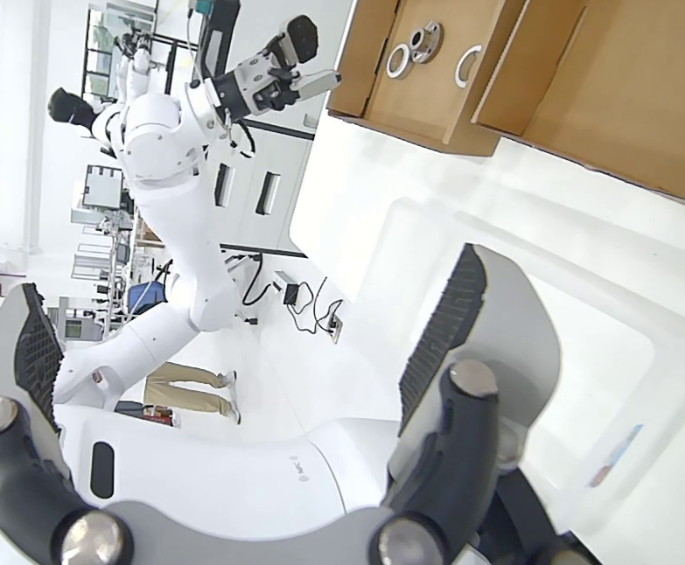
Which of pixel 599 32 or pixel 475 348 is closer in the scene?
pixel 475 348

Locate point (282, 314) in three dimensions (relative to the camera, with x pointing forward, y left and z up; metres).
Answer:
(2.934, 0.454, -0.234)

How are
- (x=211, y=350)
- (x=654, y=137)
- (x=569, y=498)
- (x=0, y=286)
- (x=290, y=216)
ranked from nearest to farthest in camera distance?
(x=654, y=137), (x=569, y=498), (x=290, y=216), (x=211, y=350), (x=0, y=286)

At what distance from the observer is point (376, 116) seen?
710 mm

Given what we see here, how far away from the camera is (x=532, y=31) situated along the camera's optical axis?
0.414 m

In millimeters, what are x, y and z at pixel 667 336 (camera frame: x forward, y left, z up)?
(358, -246, -41)

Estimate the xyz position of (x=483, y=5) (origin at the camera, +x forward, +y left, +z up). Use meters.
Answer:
(0.530, -0.173, 0.341)

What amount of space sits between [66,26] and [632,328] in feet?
19.897

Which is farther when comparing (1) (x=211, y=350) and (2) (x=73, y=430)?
(1) (x=211, y=350)

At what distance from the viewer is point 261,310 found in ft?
10.681

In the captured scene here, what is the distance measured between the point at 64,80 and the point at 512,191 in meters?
5.832

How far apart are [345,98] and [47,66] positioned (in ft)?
18.266

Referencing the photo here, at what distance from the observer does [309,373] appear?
253.9 centimetres

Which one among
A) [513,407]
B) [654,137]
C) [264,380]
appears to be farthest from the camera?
[264,380]

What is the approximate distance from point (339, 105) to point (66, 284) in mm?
5661

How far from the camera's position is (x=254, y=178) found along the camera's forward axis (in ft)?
3.434

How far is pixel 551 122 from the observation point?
0.448 meters

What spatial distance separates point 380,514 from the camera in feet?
0.211

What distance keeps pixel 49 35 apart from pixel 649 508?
6189mm

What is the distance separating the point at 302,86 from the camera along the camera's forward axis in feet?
1.591

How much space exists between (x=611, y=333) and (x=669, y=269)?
0.068 meters

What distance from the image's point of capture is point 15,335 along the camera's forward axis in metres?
0.086
